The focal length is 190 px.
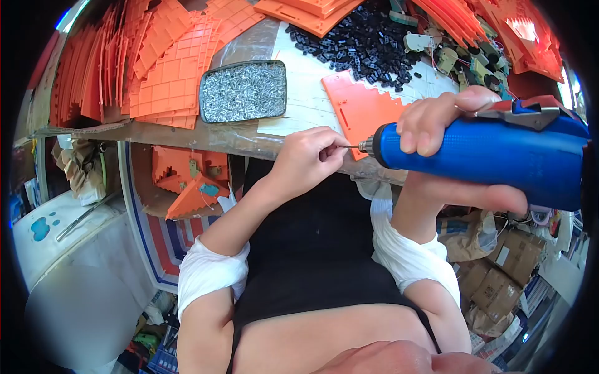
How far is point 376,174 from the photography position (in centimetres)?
30.3

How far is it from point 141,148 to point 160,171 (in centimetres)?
18.7

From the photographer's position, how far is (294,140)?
0.730 feet

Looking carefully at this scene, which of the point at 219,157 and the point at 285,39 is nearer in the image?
the point at 285,39

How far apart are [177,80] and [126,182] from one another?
67.5 cm

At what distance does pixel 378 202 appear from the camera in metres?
0.412

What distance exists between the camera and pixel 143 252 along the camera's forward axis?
663 mm

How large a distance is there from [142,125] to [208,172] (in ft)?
1.024

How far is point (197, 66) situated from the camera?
217 mm

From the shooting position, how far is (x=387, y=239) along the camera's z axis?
291 millimetres

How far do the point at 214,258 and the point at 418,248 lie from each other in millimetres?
311

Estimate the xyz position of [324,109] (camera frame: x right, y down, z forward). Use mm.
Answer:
(32, -121, 274)

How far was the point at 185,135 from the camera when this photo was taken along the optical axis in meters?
0.267

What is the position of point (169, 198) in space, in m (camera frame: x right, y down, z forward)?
(-0.558, 0.040, 0.656)

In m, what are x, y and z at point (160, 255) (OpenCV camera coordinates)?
(-0.806, 0.372, 0.803)

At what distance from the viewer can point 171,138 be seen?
0.872ft

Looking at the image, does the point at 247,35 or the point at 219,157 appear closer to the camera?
the point at 247,35

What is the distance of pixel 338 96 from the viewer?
0.844ft

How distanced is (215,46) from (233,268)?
34.9cm

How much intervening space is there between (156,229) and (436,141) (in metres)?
1.148
